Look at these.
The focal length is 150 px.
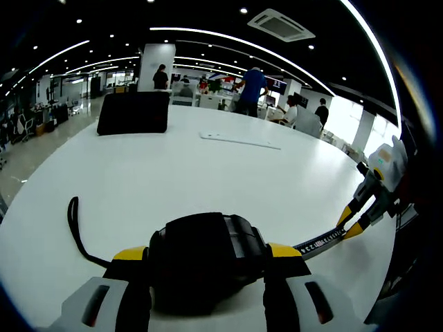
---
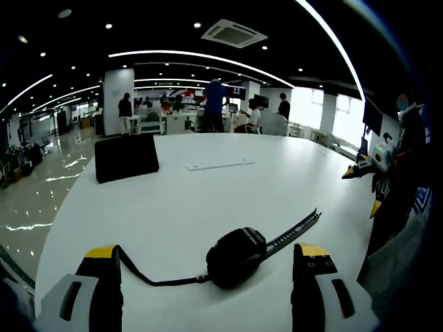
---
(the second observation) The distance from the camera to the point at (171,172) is 19.4 inches.
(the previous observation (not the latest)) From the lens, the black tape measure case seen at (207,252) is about 2.6 inches away.
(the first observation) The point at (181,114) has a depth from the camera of 25.5 inches.
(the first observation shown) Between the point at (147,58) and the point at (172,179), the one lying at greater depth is the point at (147,58).
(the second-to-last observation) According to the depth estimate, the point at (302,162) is 17.3 inches from the camera.
